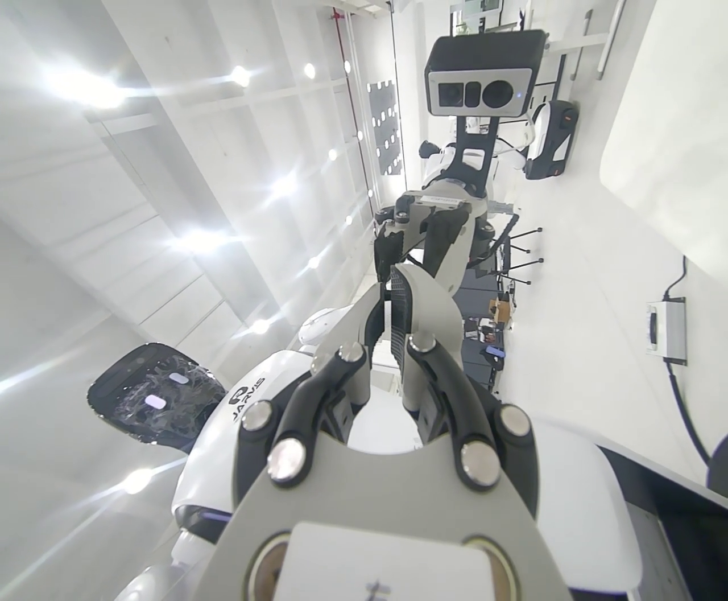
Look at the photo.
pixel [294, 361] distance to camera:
47 cm
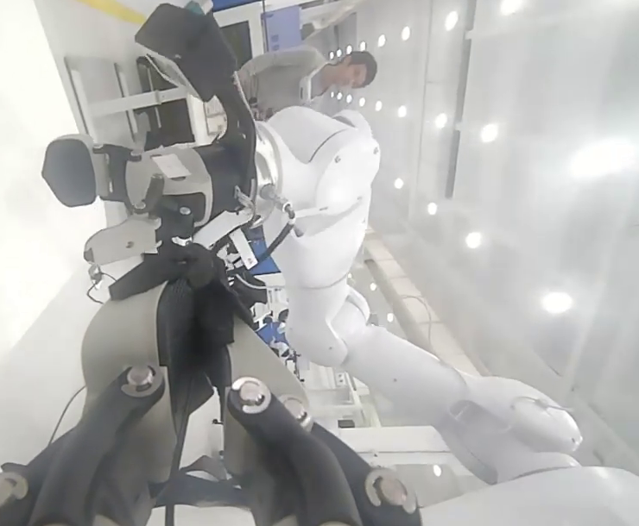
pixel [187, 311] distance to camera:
12 cm
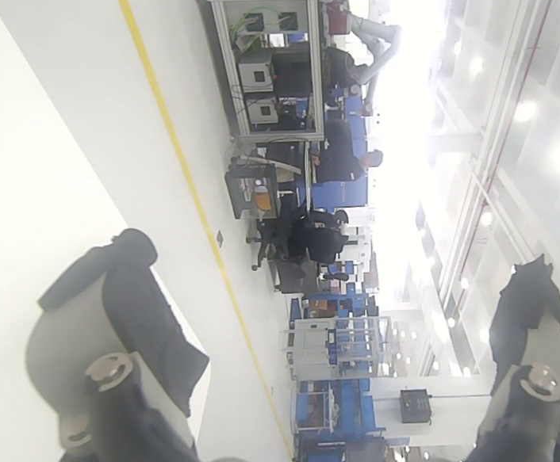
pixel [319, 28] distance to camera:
303 cm
